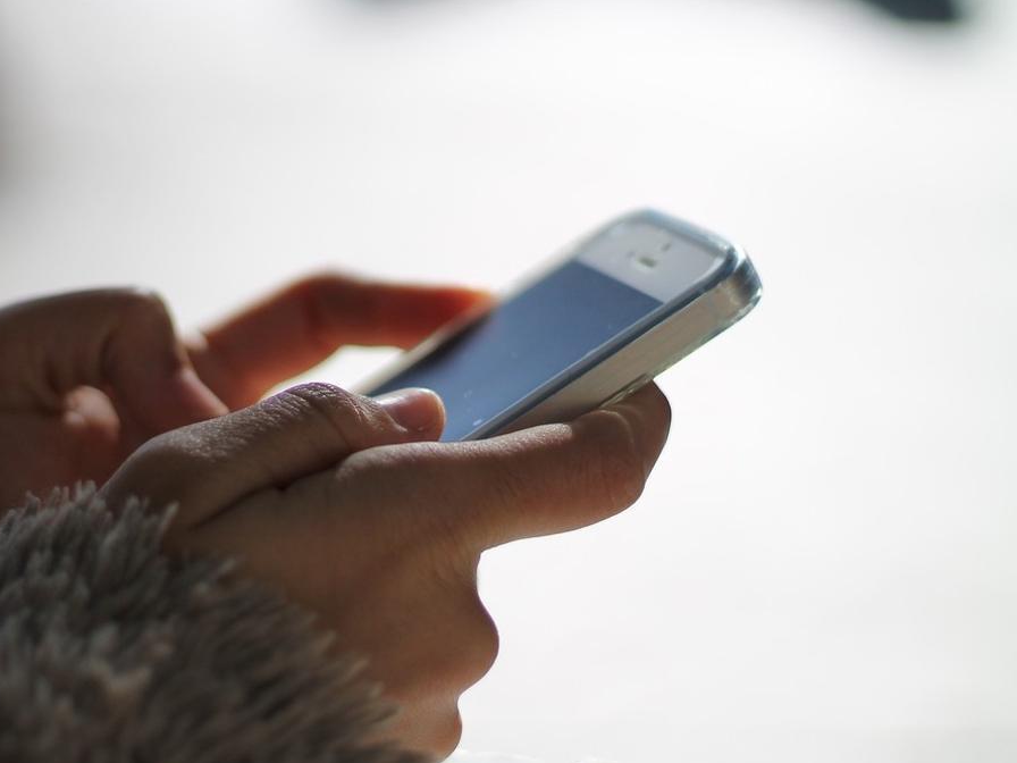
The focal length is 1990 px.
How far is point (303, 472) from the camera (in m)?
0.35
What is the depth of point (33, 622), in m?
0.32
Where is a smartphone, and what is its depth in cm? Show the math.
Position in the image: (582, 327)
Opposite edges: (364, 393), (744, 254)
Span in pixels = √((744 − 364)² + (393 − 254)²) = 405 px
Real span ≈ 8.2 cm
Depth = focal length × real span / span in pixels = 1990 × 8.2 / 405 = 40.3 cm
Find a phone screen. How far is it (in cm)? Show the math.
Position in the image: (522, 344)
Opposite edges: (376, 393), (631, 286)
Span in pixels = √((631 − 376)² + (393 − 286)²) = 277 px
Real span ≈ 5.9 cm
Depth = focal length × real span / span in pixels = 1990 × 5.9 / 277 = 42.4 cm
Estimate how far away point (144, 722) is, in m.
0.30
